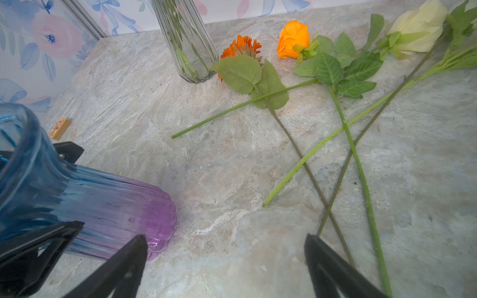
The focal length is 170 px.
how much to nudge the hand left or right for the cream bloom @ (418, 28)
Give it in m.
Best guess: 0.312m right.
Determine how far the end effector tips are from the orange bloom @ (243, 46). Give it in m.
0.334m from the fingertips.
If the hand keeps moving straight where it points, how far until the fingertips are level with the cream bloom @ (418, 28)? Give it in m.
0.269m or so.
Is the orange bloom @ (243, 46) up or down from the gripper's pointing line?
Move up.
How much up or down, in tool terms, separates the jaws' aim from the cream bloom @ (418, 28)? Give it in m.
About 0.130m up.
